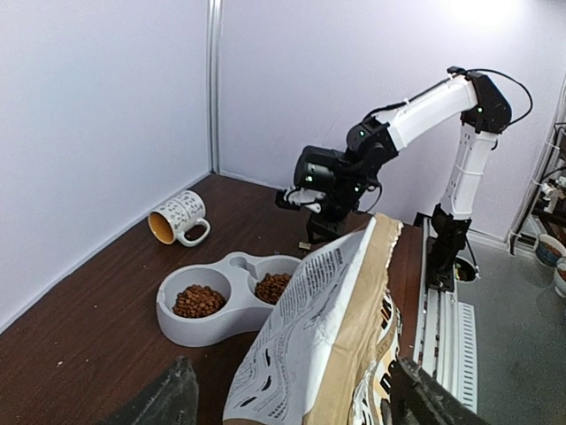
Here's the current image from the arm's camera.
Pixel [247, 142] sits 96 centimetres from the camera.
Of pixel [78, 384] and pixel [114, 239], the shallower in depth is pixel [78, 384].
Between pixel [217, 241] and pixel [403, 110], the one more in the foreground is pixel [403, 110].
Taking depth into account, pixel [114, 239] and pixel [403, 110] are 70 centimetres apart.
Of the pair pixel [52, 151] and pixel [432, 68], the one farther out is pixel [432, 68].
